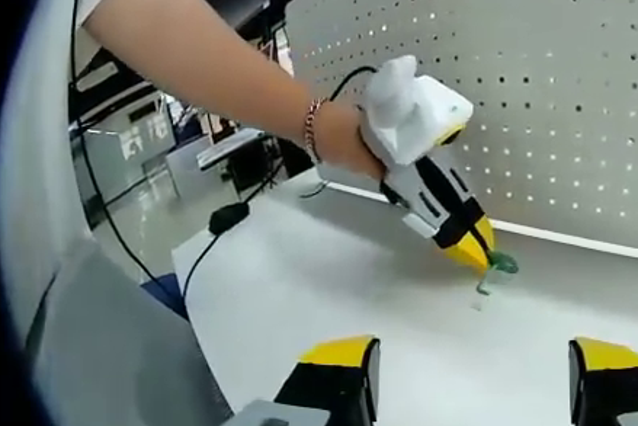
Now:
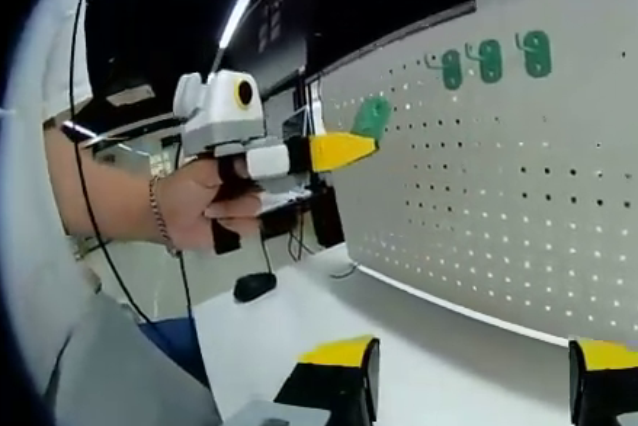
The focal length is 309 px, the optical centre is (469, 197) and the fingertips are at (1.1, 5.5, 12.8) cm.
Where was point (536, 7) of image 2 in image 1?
out of view
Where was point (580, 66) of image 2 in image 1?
out of view
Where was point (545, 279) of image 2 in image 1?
[505, 185]
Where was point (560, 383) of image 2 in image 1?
[539, 274]
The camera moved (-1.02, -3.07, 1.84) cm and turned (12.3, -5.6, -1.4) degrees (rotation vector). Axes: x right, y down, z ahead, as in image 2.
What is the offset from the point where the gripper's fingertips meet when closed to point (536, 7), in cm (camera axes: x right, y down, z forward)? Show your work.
Same point in image 1: out of view, so can't triangulate
Estimated depth ≈ 24.1 cm
Right of the camera ≈ 6.3 cm
Down from the camera ≈ -17.5 cm
From the fingertips = (right, down, depth) - fingertips = (6.3, -17.5, 24.1) - (1.1, 5.5, 12.8) = (5.2, -23.0, 11.3) cm
Between the fingers? no
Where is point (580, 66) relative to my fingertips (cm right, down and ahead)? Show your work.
Same point in image 1: out of view, so can't triangulate
Estimated depth ≈ 23.7 cm
Right of the camera ≈ 9.6 cm
Down from the camera ≈ -11.4 cm
From the fingertips = (right, down, depth) - fingertips = (9.6, -11.4, 23.7) - (1.1, 5.5, 12.8) = (8.5, -16.9, 10.9) cm
Between the fingers? no
